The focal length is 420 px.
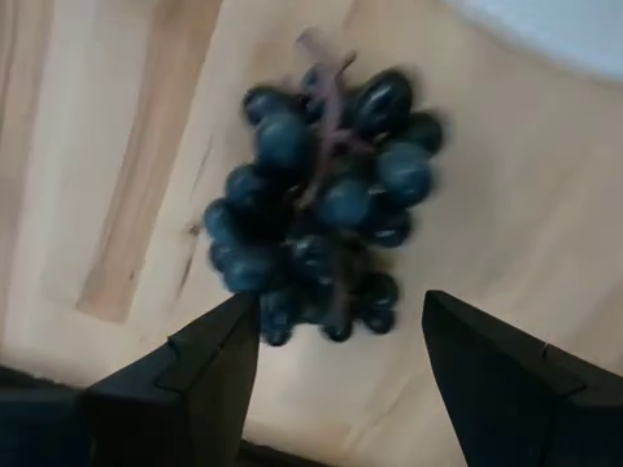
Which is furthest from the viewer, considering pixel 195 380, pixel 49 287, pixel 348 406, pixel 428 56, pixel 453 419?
pixel 348 406

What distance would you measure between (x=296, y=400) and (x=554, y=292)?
143mm

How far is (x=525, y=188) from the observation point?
18.0cm

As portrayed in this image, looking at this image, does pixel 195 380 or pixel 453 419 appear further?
pixel 453 419

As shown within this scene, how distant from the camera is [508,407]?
0.070 metres

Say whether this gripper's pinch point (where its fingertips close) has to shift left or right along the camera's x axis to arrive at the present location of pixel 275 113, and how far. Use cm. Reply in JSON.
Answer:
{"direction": "left", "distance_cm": 2.1}

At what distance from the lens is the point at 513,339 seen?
3.03 inches

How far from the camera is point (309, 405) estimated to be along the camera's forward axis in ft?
0.755

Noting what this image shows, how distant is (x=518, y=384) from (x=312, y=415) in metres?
0.186

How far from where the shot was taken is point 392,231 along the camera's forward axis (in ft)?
0.436

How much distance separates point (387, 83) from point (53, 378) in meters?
0.226

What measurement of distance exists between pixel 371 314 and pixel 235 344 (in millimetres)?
123

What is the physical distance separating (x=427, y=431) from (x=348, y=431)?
0.045 m

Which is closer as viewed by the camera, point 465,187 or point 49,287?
point 465,187

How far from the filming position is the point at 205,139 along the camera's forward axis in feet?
0.566

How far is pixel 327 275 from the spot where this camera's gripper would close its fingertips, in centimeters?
2.5

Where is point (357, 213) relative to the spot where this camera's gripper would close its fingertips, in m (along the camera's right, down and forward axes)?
(0.003, -0.026, 0.013)

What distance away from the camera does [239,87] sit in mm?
164

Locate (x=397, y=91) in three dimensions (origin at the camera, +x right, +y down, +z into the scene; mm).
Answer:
(26, -43, 127)

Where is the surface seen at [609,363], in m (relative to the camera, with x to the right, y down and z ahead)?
(0.157, 0.069, 0.219)

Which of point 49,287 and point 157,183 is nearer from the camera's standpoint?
point 157,183

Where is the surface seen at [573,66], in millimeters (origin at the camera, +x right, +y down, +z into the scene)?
(100, -64, 160)

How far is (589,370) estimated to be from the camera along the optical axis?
0.066m

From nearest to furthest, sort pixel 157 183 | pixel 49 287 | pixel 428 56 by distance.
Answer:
pixel 428 56, pixel 157 183, pixel 49 287

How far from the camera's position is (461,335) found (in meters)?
0.085

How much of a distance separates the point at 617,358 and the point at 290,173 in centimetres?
20.5

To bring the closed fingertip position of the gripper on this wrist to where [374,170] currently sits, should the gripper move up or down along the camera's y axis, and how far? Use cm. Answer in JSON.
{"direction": "up", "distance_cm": 3.9}
